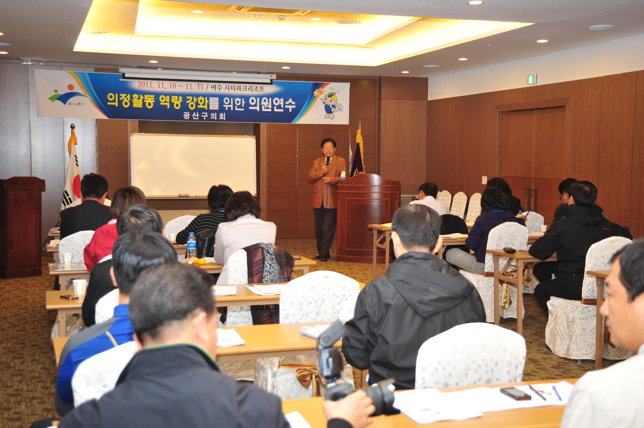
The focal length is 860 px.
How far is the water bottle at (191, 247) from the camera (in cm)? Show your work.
Edges: (191, 232), (191, 258)
Real size: about 18.5 cm
Size in the image = 258 - 232 = 26 px
Depth = focal length * real size / size in the image = 860 * 18.5 / 26 = 611.9 cm
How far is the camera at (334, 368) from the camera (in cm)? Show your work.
Edges: (322, 331), (398, 413)
Real size: about 28.9 cm
Size in the image = sqrt((398 - 322)^2 + (413 - 331)^2) = 112 px
Depth = focal length * real size / size in the image = 860 * 28.9 / 112 = 221.9 cm
